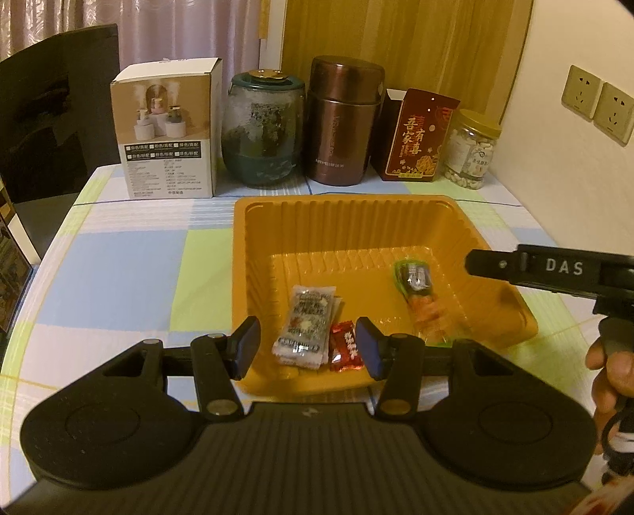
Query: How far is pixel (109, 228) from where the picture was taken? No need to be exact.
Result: Approximately 0.33m.
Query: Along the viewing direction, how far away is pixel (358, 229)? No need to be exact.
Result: That's 0.35m.
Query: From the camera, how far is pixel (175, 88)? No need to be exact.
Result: Roughly 0.28m.
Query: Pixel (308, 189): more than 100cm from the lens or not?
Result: Nope.
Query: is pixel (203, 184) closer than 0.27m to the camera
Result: Nope.
